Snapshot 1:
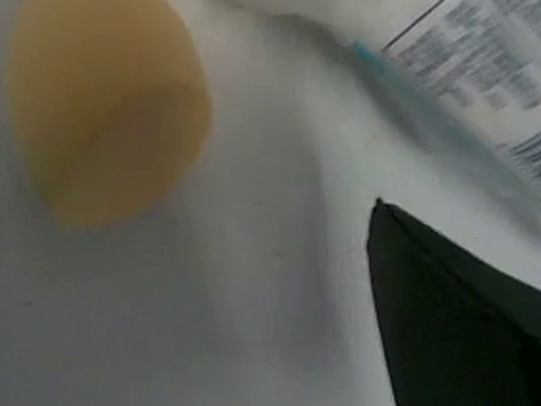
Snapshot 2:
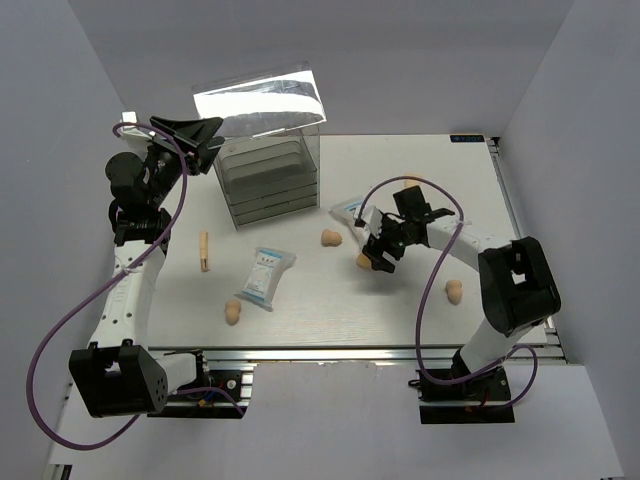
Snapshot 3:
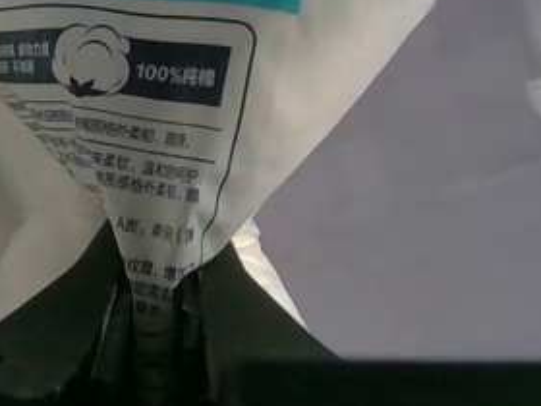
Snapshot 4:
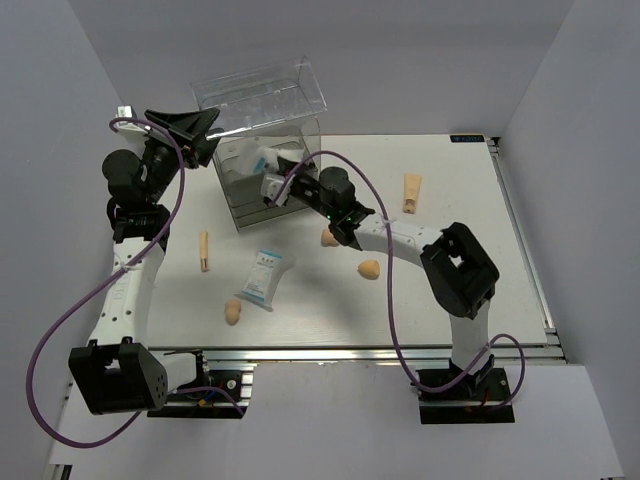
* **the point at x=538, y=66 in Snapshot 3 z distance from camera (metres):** 0.44
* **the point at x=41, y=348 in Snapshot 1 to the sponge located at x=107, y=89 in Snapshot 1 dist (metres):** 0.07
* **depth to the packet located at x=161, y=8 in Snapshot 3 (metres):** 0.10
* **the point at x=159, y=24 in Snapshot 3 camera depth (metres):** 0.10
